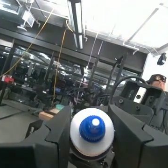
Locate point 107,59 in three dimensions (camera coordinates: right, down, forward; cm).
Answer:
(75.8, -81.0, 496.1)

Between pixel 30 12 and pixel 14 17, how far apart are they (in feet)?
1.593

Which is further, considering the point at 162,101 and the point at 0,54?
the point at 0,54

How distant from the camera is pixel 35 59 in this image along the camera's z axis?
496.5cm

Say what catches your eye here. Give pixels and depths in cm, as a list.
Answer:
- bottle (92, 133): 8.4 cm

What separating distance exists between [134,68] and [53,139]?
5122 mm

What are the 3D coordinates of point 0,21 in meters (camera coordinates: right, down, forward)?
(-2.819, -2.112, 4.933)

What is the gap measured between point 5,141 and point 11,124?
3.179 feet

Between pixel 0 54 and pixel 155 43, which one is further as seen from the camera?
pixel 0 54

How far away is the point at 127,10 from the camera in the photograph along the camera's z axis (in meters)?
3.143

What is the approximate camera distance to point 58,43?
4.975 m

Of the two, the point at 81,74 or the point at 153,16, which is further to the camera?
the point at 81,74

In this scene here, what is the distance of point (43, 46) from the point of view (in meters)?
4.971

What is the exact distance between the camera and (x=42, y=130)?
67mm

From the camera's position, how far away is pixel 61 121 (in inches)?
3.03

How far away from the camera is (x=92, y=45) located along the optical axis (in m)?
4.973

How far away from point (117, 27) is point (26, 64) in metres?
3.055

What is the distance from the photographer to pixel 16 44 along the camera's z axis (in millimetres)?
5000
